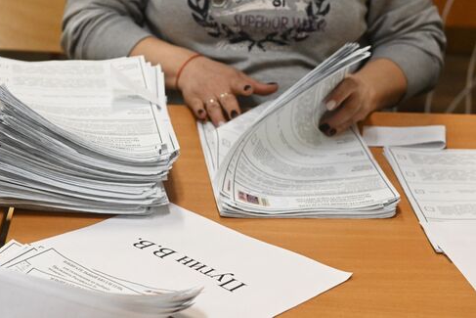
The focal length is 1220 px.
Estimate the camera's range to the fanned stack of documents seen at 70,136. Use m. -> The fanned stack of documents seen at 70,136 sits about 1.392 meters away.
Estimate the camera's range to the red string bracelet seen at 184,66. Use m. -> The red string bracelet seen at 184,66 sits about 1.774 meters away.
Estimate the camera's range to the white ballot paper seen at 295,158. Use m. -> The white ballot paper seen at 295,158 sits about 1.554 meters away.
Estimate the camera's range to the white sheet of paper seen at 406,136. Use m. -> The white sheet of paper seen at 406,136 sits about 1.653 meters away.
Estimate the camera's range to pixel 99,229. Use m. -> Pixel 99,229 sits about 1.384 meters away.
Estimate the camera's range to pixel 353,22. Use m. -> Pixel 353,22 sits about 1.852 meters away.
